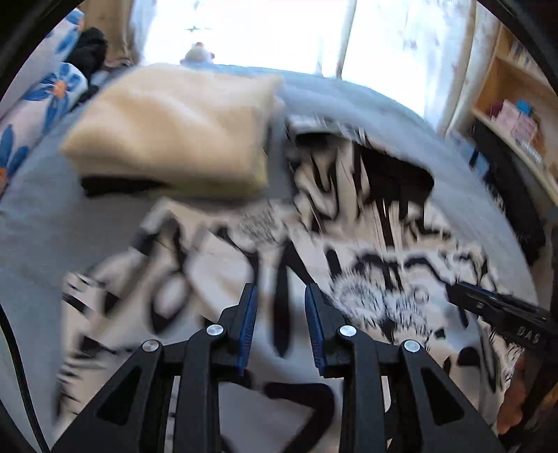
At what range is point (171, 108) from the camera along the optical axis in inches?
8.40

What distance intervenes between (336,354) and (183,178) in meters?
0.211

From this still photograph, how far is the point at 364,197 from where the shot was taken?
24.1 cm

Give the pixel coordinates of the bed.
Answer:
(42, 216)

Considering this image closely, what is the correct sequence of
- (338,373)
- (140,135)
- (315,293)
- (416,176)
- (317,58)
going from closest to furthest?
(338,373)
(315,293)
(140,135)
(416,176)
(317,58)

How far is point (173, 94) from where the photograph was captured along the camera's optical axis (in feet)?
0.759

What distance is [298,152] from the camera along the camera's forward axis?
0.262 meters

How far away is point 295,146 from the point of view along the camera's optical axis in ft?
0.849

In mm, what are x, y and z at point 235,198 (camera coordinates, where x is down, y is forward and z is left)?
(-41, 233, 45)

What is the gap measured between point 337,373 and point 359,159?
23.7cm

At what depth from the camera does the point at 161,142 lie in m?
0.190

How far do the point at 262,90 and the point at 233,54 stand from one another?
2.610ft

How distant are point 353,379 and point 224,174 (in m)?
0.201

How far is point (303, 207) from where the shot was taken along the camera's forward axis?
0.225m

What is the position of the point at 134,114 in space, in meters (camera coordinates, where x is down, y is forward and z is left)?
(-0.152, 0.193, 0.178)

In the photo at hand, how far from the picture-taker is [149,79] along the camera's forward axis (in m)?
0.228

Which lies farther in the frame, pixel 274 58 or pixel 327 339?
pixel 274 58

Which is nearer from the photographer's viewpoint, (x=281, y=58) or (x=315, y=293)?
(x=315, y=293)
